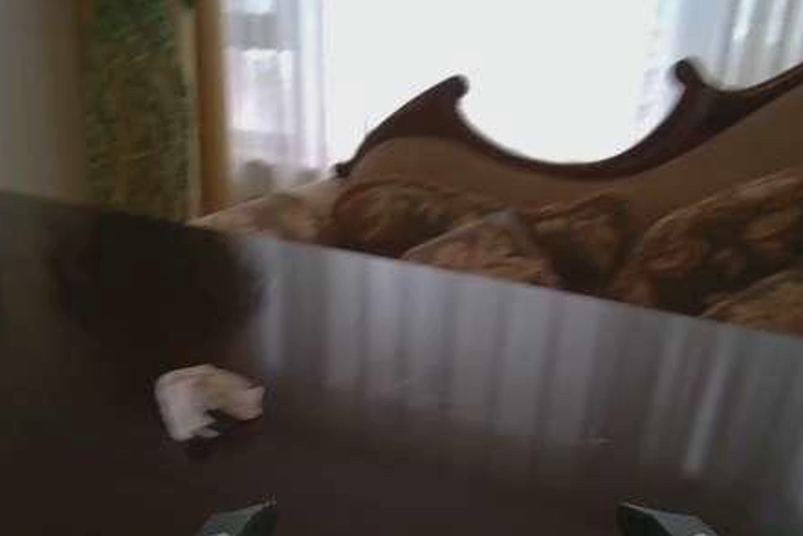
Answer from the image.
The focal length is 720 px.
What distance is there between the table at (607,404) and the trash at (206,399)?
A) 42 centimeters
B) 14 centimeters
C) 24 centimeters
C) 24 centimeters
Would a ruler show the trash at (206,399) as wider than 1.8 centimeters?
A) No
B) Yes
B) Yes
Roughly how long would you say the trash at (206,399) is?
A) 6 centimeters
B) 10 centimeters
A) 6 centimeters
